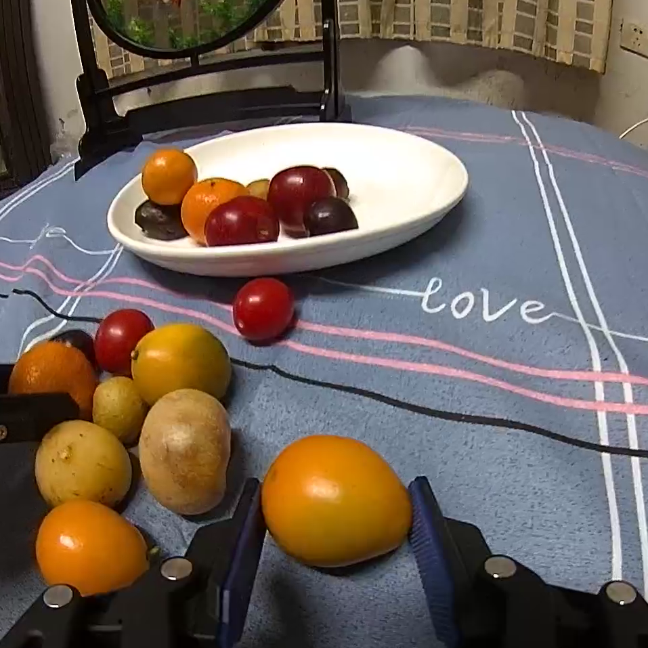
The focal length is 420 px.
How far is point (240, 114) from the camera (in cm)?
42.0
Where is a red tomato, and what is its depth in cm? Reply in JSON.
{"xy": [261, 307], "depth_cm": 18.3}
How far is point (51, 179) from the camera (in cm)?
43.0
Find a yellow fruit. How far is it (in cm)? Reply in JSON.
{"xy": [177, 355], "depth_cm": 14.6}
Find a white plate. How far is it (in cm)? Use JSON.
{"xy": [403, 178], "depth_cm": 29.3}
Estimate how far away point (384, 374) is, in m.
0.174
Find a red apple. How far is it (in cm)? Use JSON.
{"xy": [294, 187], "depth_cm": 21.9}
